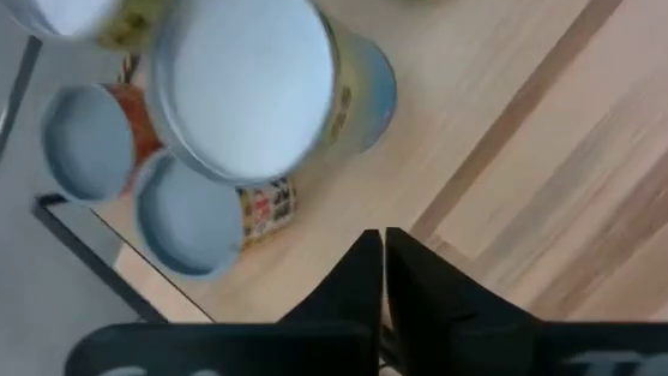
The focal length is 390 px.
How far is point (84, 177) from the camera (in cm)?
20.9
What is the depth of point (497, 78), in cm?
18.5
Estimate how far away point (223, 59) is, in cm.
11.9
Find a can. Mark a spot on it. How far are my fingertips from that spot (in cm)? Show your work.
Where the fingertips would meet: pixel (380, 246), depth ≈ 11.0 cm
Can: pixel (98, 136), depth ≈ 20.0 cm
Ahead = object depth - fingertip depth = 20.0 - 11.0 = 9.0 cm
Right of the fingertips ≈ -13.8 cm
Down from the fingertips ≈ -4.1 cm
Straight-line distance = sqrt(ahead^2 + right^2 + down^2) = sqrt(9.0^2 + (-13.8)^2 + (-4.1)^2) = 17.0 cm
